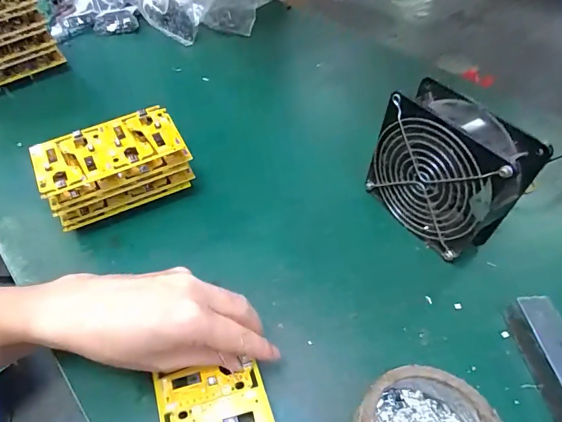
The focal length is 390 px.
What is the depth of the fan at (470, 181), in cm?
35.4
